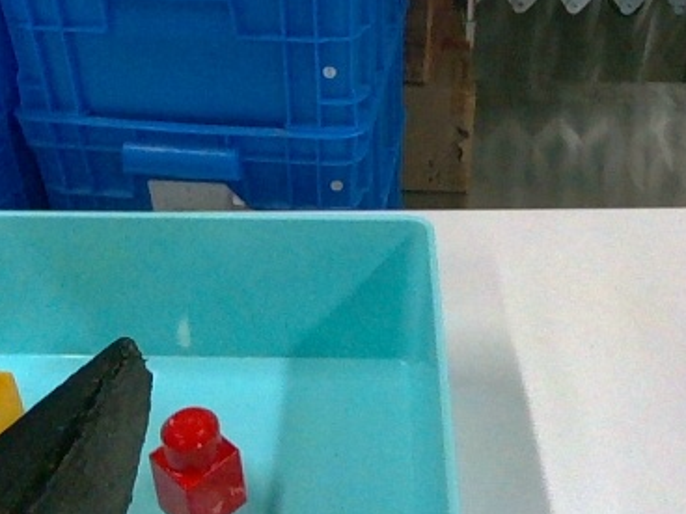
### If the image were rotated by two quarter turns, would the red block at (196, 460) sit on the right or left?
right

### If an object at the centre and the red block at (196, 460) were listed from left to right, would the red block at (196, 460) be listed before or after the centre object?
before

